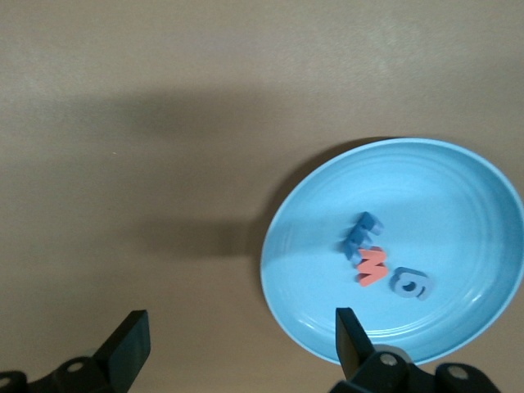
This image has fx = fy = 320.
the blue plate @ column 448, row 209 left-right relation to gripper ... right
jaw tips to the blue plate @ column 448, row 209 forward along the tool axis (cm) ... 8.3
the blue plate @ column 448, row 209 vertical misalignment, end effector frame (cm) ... 4.1 up
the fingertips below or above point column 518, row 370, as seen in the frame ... above
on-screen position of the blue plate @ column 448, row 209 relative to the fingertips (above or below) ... above
